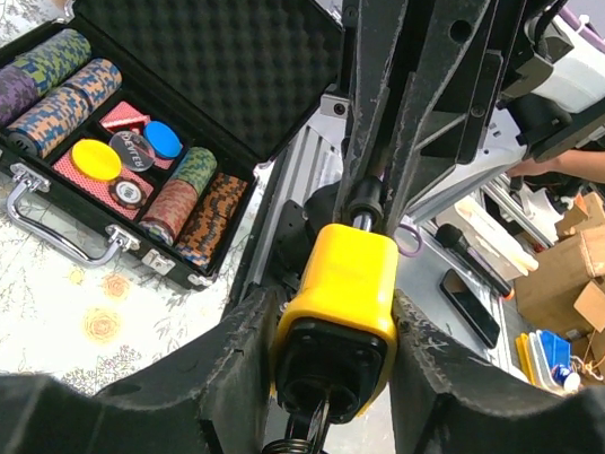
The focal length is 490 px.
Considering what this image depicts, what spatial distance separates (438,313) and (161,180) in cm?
53.4

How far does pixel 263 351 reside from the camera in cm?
11.4

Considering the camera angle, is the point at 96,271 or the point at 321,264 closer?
the point at 321,264

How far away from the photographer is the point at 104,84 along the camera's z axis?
1.825 ft

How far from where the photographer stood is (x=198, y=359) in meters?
0.09

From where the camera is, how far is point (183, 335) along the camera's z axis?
20.02 inches

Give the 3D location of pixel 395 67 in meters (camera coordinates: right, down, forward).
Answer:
(0.034, -0.057, 0.173)

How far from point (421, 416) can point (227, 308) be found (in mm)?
502

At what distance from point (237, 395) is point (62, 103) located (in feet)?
1.64

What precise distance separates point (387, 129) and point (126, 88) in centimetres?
51.7

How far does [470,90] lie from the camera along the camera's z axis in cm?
19.4

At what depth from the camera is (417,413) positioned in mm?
79

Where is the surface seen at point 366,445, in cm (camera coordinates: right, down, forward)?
(7.9, 26.8, 58.4)

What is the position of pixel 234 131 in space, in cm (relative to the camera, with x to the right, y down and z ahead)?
(-9.1, -12.8, 66.5)

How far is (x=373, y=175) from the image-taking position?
0.17m

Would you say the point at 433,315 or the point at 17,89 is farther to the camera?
the point at 433,315

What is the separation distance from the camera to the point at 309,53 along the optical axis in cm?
63.2

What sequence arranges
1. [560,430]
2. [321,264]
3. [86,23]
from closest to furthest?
[560,430] → [321,264] → [86,23]

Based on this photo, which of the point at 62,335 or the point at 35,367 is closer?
the point at 35,367

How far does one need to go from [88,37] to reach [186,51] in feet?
0.36

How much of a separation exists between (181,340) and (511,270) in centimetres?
82.7

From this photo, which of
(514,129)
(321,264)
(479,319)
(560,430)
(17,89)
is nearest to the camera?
(560,430)

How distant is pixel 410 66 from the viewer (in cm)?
17.3
